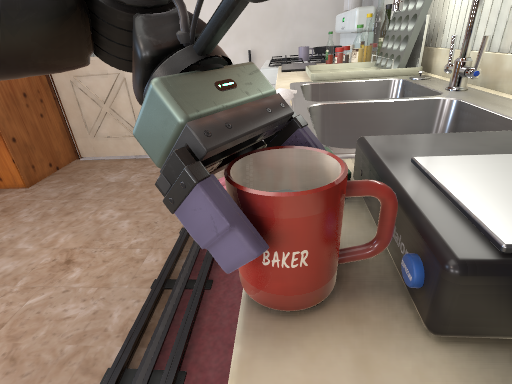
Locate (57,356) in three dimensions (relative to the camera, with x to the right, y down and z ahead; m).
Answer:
(-0.773, 0.640, 1.144)

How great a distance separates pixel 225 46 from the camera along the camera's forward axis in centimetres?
256.1

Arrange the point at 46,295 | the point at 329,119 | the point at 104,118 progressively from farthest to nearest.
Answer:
the point at 104,118 > the point at 46,295 > the point at 329,119

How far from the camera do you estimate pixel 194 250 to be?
1.62m

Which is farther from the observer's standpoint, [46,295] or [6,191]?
[6,191]

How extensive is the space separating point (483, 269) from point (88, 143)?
354.7 centimetres

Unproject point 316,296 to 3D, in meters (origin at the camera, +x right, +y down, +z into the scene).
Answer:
(0.041, 0.072, 0.201)

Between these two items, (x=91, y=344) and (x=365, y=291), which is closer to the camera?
(x=365, y=291)

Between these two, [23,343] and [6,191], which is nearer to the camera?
[23,343]

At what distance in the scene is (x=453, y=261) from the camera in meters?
0.16

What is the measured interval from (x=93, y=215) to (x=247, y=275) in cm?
221.6

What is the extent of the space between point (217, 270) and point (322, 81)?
1.01 meters

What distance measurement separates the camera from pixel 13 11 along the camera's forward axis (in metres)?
0.16

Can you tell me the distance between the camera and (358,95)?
111.1 cm

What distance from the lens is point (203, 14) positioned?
2.46 metres

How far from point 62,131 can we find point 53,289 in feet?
6.96

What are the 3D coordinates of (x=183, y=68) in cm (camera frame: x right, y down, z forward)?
(-4.4, -7.6, 18.0)

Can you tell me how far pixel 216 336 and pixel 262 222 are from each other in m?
1.16

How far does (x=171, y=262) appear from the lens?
1529 mm

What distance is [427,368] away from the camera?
0.545 ft

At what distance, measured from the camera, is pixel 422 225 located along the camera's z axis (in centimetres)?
18.9

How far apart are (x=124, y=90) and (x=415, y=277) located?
10.269ft

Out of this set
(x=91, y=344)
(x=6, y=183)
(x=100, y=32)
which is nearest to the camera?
(x=100, y=32)
